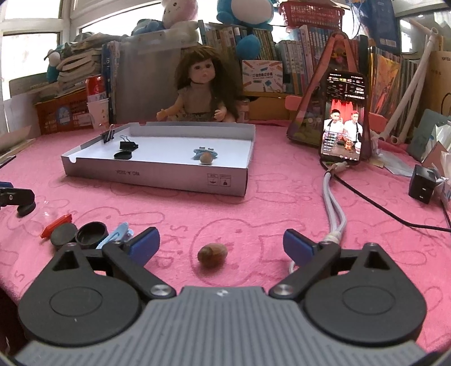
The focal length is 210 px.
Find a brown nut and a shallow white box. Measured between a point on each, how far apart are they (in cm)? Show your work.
Brown nut: at (212, 255), depth: about 14.8 cm
Shallow white box: at (158, 176), depth: about 24.9 cm
Offset across the image: about 9.3 cm
Depth offset = 24.9 - 14.8 = 10.1 cm
Distance = sqrt(offset across the image^2 + depth offset^2) = sqrt(9.3^2 + 10.1^2) = 13.7 cm
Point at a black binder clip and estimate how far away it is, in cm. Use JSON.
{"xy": [128, 145], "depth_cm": 37.1}
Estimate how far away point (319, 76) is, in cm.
34.3
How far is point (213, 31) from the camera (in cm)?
55.3
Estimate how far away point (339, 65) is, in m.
0.311
